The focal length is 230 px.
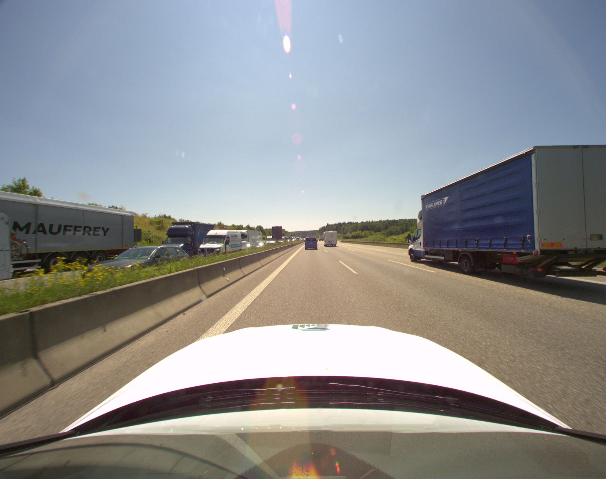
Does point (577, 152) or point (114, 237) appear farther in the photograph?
point (114, 237)

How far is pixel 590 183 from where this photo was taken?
5.34m

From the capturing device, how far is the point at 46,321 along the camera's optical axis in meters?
2.52

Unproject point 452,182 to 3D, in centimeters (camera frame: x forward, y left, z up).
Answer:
(986, -634, 241)

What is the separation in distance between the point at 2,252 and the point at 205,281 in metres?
7.85

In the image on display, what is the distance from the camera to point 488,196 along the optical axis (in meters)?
7.95

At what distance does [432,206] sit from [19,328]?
13284 millimetres

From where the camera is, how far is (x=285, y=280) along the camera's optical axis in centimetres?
814

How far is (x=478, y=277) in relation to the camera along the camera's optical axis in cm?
820

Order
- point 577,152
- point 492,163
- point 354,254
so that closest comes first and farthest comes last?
point 577,152
point 492,163
point 354,254

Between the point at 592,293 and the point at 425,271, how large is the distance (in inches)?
179

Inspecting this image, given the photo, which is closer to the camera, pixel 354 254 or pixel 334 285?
pixel 334 285

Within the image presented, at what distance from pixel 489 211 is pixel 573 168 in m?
2.64

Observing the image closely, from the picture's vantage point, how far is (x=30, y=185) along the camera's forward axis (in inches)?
1044

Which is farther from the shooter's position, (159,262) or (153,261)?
(159,262)

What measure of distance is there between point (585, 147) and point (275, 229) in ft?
83.5

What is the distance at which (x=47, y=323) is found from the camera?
8.29 ft

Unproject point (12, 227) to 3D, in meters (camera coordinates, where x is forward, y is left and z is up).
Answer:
(8.06, 10.46, 0.39)

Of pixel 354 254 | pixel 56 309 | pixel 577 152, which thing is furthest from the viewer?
pixel 354 254

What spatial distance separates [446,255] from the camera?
11393mm

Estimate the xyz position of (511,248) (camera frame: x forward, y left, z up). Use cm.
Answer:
(707, -636, -33)

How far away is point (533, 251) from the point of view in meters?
6.38

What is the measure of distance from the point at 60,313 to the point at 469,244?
11.2m
